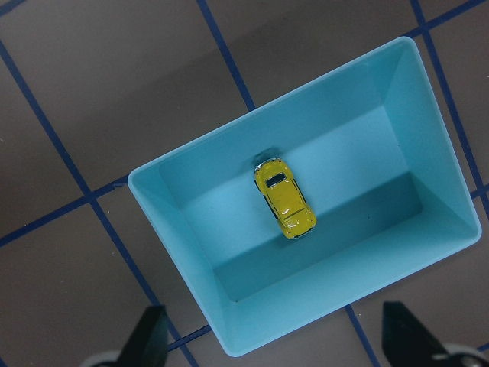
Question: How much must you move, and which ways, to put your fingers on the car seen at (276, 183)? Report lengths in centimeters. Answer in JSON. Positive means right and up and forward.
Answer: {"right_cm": 2.4, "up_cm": 3.2, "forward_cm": 28.7}

